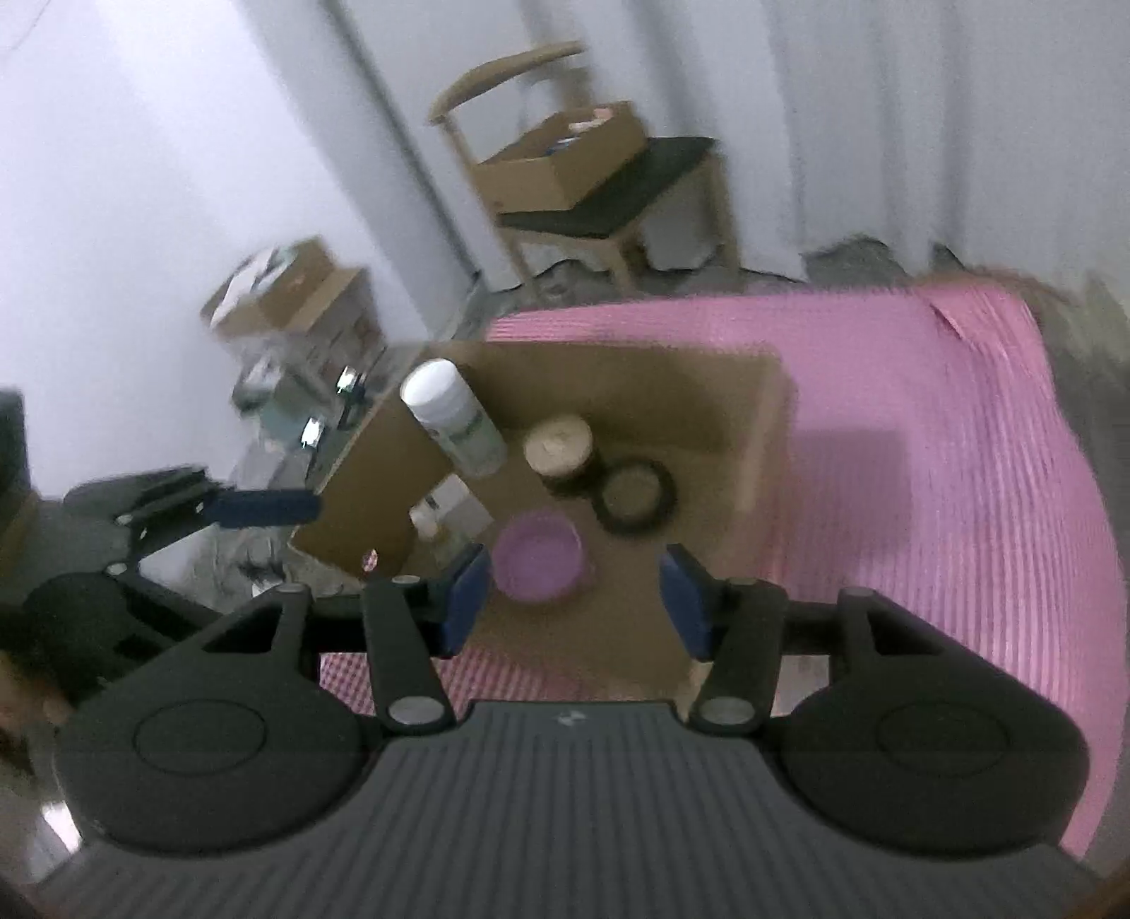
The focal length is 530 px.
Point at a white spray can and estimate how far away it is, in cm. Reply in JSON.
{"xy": [453, 414], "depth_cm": 43.0}
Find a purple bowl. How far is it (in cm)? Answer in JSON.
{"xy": [539, 559], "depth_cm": 40.1}
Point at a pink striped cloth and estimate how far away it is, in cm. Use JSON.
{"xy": [954, 453], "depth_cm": 34.2}
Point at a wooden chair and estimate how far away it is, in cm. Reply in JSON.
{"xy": [650, 179], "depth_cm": 95.7}
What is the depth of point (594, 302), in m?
1.465
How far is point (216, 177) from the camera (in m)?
1.223
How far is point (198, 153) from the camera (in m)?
1.154
